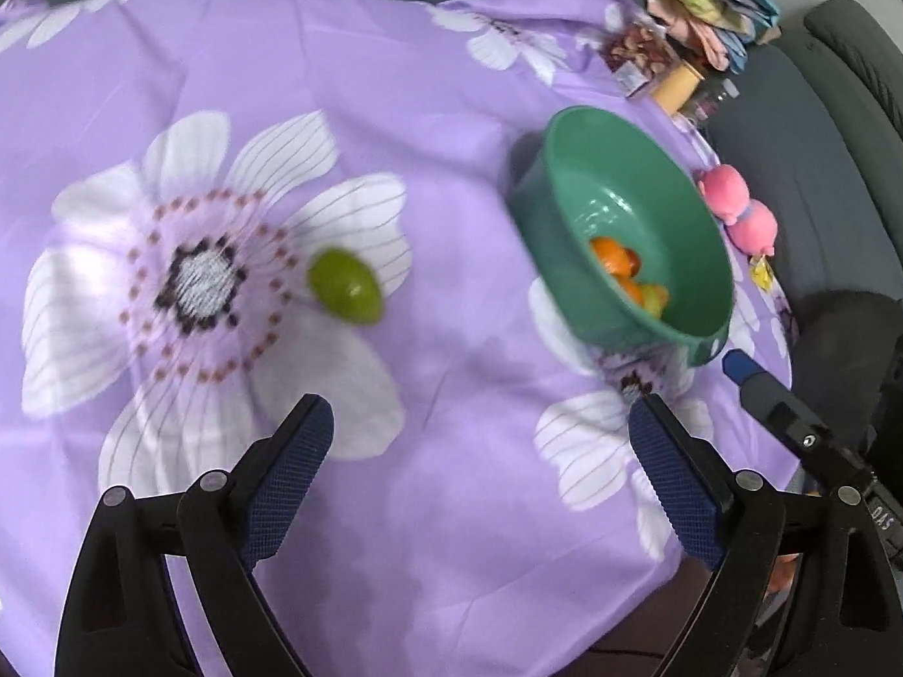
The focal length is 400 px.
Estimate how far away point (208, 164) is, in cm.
17.7
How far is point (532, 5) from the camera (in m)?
0.47
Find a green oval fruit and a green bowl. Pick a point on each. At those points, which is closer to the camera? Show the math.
Green oval fruit: at (340, 279), depth ≈ 19.0 cm
Green bowl: at (600, 176), depth ≈ 35.5 cm
Depths: 19.0 < 35.5
Closer: green oval fruit
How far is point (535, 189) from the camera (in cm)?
25.5
